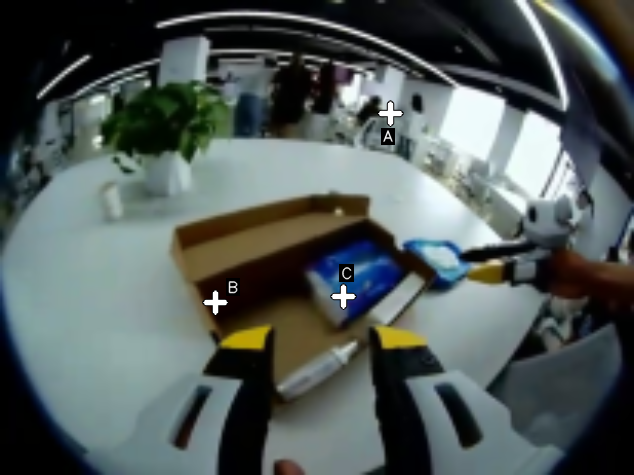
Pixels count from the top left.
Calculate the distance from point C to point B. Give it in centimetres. 16.3 centimeters.
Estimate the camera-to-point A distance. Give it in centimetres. 511.2 centimeters.
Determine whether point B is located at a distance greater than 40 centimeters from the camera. No.
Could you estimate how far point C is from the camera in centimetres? 26.4 centimeters.
